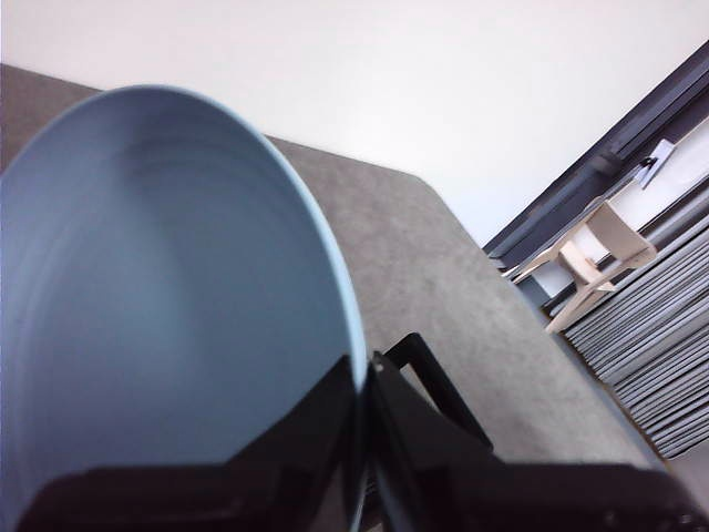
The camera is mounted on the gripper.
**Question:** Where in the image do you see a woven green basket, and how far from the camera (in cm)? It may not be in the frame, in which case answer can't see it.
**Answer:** can't see it

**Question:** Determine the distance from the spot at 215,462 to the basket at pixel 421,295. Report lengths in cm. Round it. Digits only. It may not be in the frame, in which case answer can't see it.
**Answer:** can't see it

**Question:** Please tell me the depth of the blue plate at pixel 167,311 as seen from the camera. Report lengths in cm. Round it. Digits only. It may not be in the frame, in which case answer can't see it.
**Answer:** 18

**Question:** Which is farther from the spot the photo was taken from, the spot at 575,81 or the spot at 143,207?
**Answer:** spot at 575,81

